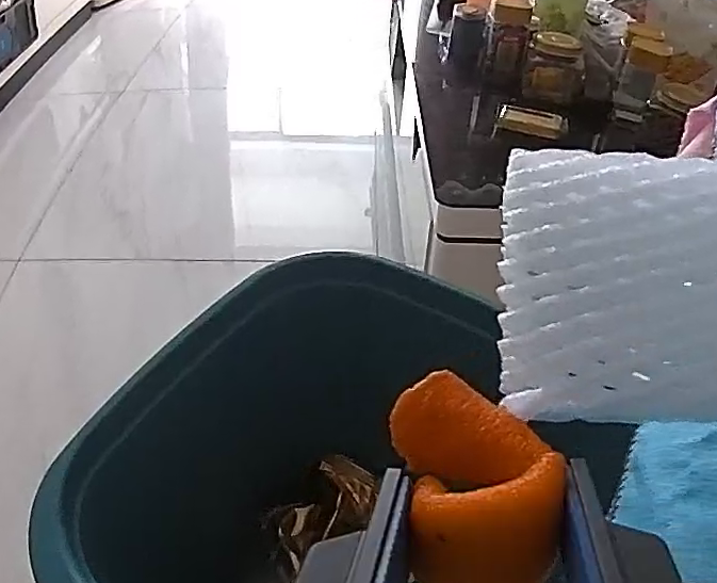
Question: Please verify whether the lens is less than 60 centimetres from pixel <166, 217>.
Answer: No

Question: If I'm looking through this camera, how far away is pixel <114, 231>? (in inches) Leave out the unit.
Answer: 51.1

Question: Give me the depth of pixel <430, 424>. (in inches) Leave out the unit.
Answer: 4.7

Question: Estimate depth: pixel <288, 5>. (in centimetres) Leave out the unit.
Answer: 232.3

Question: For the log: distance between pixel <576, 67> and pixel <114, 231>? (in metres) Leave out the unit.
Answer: 0.942

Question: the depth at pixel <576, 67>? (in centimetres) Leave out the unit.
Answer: 89.9

